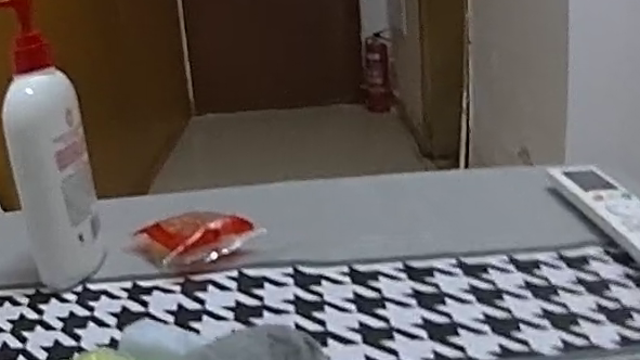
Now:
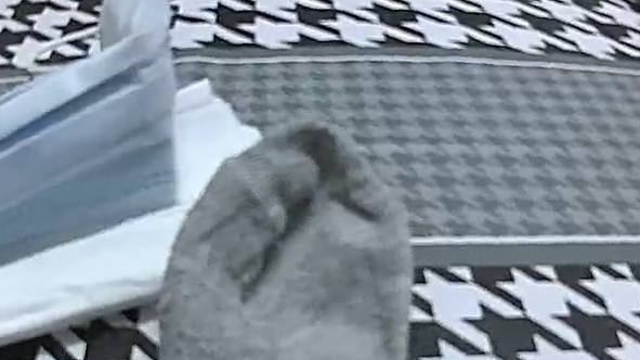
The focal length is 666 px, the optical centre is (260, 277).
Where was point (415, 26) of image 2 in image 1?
[457, 340]
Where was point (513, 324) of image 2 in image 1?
out of view
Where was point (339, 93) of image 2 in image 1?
out of view
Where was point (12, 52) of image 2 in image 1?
out of view
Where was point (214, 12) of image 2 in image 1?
[293, 334]
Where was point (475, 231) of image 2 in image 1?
out of view
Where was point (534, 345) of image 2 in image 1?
out of view
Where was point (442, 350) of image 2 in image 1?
out of view
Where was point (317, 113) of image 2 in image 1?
out of view
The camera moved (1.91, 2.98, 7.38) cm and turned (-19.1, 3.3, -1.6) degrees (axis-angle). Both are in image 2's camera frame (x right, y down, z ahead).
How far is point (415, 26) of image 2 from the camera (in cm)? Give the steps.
Match in image 1: (457, 340)
Lens distortion: too large to triangulate
Estimated depth: about 27.1 cm
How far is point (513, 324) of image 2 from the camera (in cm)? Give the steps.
Match in image 1: out of view, so can't triangulate
Estimated depth: about 15.7 cm
